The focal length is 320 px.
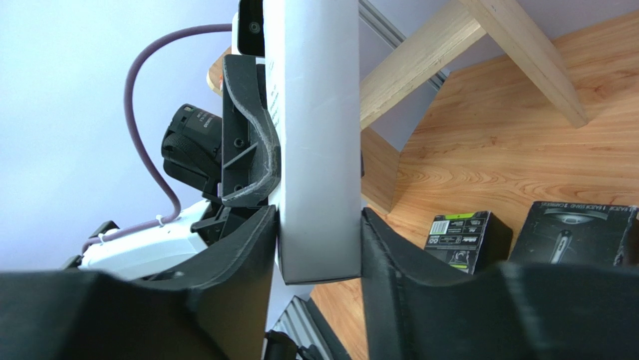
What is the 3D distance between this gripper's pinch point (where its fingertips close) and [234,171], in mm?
74

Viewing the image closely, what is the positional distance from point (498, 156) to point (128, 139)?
29.87 inches

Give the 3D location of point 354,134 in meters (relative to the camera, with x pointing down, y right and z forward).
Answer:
(-0.017, 0.015, 0.127)

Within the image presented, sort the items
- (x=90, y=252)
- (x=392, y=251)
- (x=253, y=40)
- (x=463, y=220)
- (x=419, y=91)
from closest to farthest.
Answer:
(x=392, y=251) → (x=253, y=40) → (x=90, y=252) → (x=463, y=220) → (x=419, y=91)

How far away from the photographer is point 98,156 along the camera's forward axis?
708 millimetres

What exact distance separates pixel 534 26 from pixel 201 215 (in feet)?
2.039

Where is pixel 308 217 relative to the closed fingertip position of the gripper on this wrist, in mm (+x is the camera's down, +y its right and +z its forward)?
(-2, -2, -26)

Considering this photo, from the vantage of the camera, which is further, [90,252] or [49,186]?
[49,186]

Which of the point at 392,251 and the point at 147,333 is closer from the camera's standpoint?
the point at 147,333

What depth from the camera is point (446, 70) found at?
87.9 centimetres

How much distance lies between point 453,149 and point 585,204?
35.2cm

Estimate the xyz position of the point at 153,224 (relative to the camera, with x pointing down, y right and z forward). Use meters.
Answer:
(0.054, -0.194, 0.382)

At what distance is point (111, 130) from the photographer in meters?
0.711

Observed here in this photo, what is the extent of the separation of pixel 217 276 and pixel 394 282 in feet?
0.138

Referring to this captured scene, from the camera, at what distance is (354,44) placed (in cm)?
12.6

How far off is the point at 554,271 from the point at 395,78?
0.552 meters

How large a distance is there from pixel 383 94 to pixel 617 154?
317mm

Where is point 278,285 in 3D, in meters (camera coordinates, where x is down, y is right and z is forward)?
(0.283, -0.097, 0.856)

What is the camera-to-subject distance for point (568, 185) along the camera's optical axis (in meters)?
0.416

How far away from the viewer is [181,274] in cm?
7.6

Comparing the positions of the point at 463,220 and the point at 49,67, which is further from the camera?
the point at 49,67

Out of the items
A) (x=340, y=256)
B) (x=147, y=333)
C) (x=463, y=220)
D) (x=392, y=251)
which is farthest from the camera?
(x=463, y=220)

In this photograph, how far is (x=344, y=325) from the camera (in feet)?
2.060

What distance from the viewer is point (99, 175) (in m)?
0.712

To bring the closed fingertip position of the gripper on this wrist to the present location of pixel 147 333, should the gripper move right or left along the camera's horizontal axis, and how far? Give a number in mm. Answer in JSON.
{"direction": "left", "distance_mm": 25}

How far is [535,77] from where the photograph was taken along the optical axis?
418mm

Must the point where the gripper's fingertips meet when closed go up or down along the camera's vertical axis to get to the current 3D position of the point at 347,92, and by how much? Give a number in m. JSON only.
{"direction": "up", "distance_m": 0.051}
